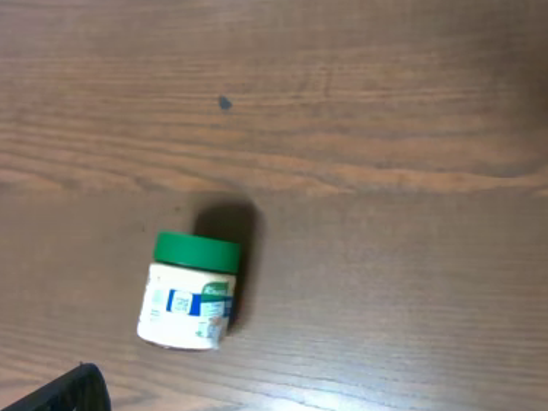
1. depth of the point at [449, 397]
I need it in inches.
around 13.2 in
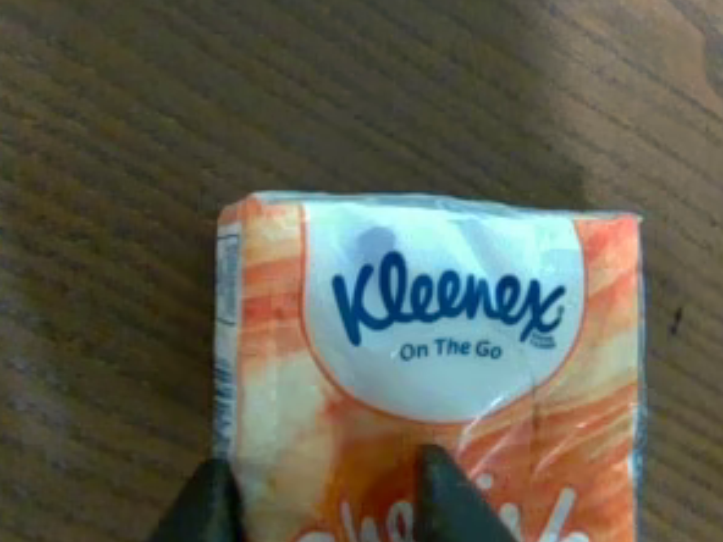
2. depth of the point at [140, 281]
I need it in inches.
around 4.1 in
